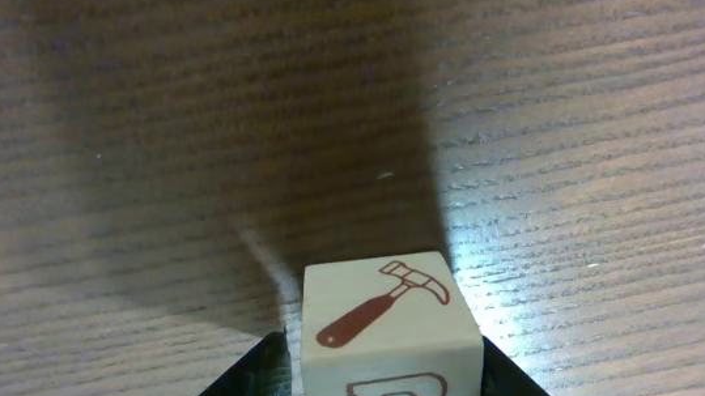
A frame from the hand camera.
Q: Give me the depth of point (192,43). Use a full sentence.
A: The depth of point (192,43) is 0.075 m.
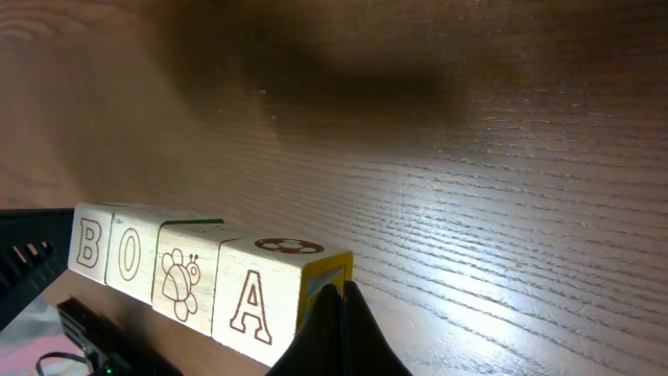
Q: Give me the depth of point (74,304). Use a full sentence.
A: The depth of point (74,304) is 0.540 m.
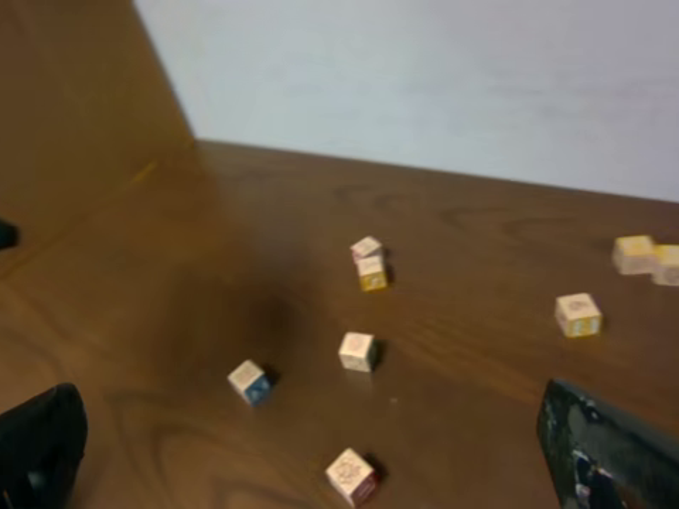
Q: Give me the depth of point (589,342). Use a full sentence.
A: The depth of point (589,342) is 0.476 m.
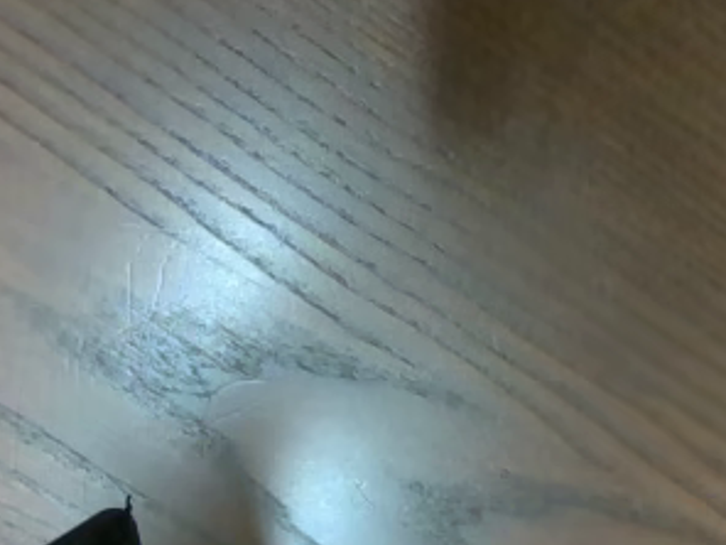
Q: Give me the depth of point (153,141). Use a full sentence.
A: The depth of point (153,141) is 0.202 m.
